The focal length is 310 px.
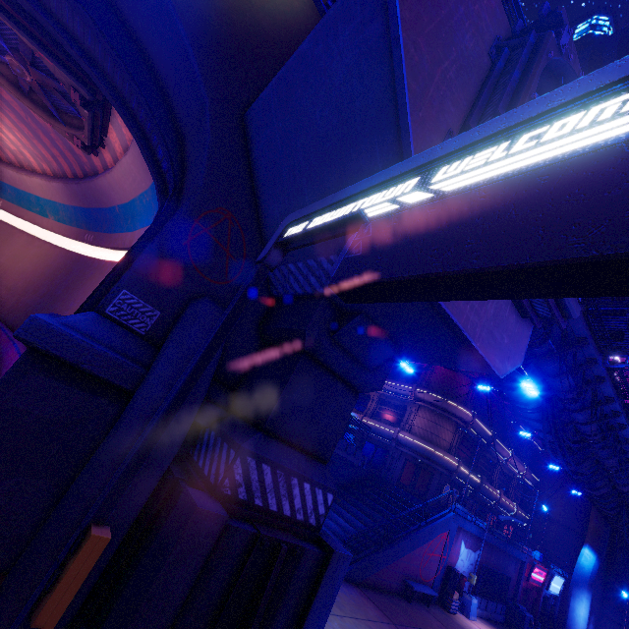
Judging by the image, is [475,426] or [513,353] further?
[475,426]

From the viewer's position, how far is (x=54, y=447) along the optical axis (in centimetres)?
584

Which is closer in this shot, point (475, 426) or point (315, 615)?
point (315, 615)

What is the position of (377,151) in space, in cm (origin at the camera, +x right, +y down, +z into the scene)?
(104, -267, 517)

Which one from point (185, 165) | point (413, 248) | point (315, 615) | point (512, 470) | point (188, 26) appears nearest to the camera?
point (413, 248)

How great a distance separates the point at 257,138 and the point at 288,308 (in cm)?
442

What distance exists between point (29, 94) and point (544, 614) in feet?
173

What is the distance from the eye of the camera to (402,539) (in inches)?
630

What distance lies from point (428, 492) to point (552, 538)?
2119 cm

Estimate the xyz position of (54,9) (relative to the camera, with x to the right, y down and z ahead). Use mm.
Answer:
(-7768, -9119, 9398)

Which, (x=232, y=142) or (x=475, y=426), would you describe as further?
(x=475, y=426)

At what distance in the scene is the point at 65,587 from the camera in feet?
10.7

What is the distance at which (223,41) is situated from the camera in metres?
8.07

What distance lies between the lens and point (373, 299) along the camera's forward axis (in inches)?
103

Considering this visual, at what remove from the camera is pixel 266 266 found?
4.82 meters

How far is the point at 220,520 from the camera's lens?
5105mm

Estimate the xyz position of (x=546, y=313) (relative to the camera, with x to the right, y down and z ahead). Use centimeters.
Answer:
(476, -3, 644)

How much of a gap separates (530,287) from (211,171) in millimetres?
8073

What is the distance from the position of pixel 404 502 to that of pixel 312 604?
16657 mm

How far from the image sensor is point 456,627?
1555 cm

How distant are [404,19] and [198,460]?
8.55 m

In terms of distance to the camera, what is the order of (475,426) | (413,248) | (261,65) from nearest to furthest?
(413,248) → (261,65) → (475,426)

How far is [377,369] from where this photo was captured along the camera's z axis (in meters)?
8.18
